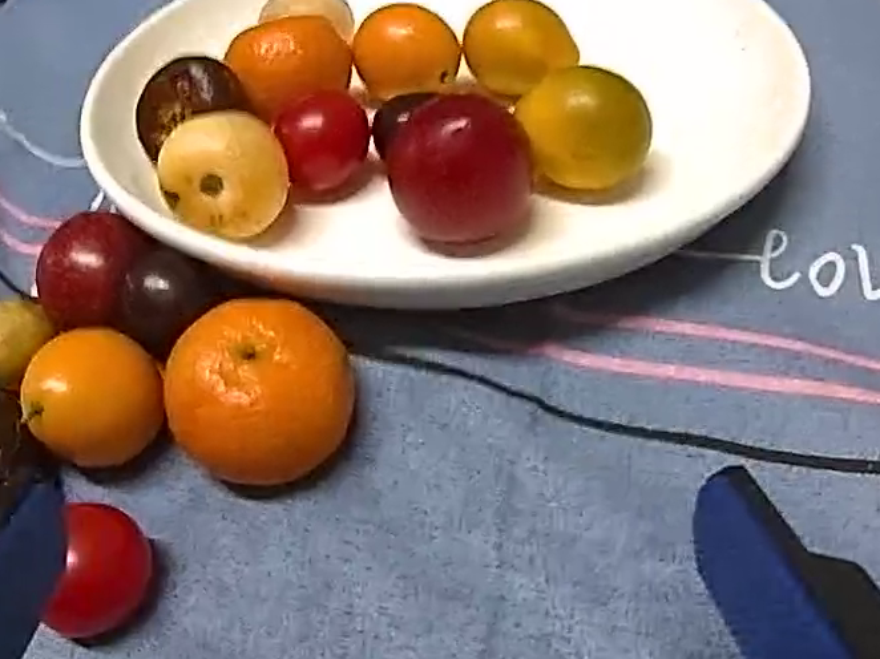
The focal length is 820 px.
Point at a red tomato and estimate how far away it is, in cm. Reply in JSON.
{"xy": [104, 582], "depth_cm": 15.0}
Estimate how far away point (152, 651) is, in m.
0.155
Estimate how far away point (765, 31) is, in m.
0.269
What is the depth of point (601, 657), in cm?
14.2
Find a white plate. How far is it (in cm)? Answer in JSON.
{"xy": [717, 67], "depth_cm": 28.0}
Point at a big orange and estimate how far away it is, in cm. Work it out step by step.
Pixel: (259, 379)
Opposite edges: (165, 391), (354, 391)
Span in the image = 354 - 165 = 189 px
Real span ≈ 4.3 cm
Distance from the camera = focal length × real span / span in the image = 820 × 4.3 / 189 = 18.7 cm
